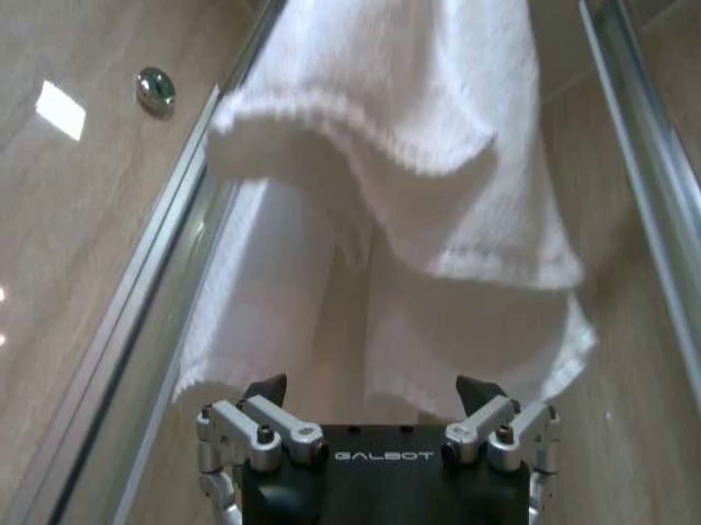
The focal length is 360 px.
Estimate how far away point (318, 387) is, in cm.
25.6
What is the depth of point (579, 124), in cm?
110.5
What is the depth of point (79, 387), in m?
0.655
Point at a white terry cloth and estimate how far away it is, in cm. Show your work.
Position in the image: (392, 108)
Endpoints: (209, 144), (539, 144)
Size in the image = 539 − 209 = 330 px
Real size ≈ 22.7 cm
Depth = focal length × real size ÷ size in the image = 360 × 22.7 ÷ 330 = 24.8 cm
